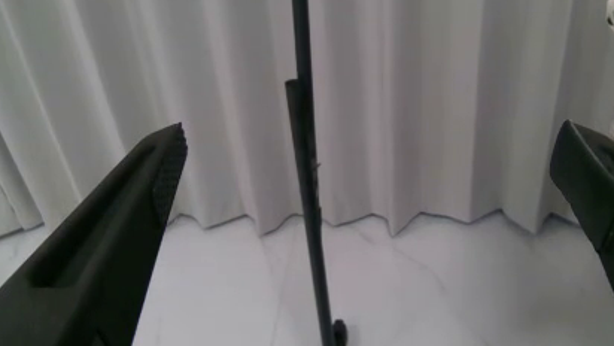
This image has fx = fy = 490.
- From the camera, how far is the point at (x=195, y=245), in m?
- about 1.52m
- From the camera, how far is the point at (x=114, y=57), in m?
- about 1.32m
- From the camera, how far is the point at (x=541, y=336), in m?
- about 1.15m
